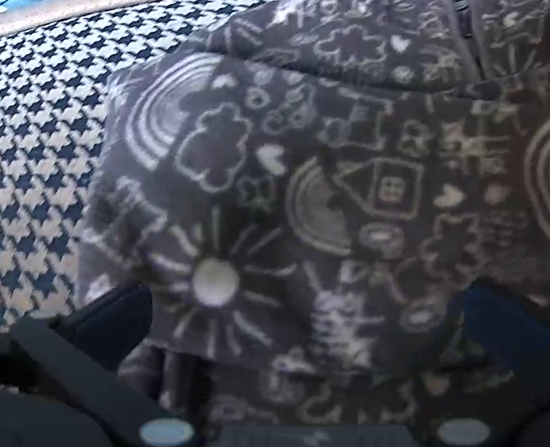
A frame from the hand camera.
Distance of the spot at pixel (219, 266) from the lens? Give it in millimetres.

185

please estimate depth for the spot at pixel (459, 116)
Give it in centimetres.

21.2

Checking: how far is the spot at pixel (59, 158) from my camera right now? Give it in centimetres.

28.4

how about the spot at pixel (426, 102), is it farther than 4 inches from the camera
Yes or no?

yes

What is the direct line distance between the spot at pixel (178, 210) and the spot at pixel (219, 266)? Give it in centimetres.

2.8

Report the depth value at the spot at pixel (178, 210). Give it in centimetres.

19.3

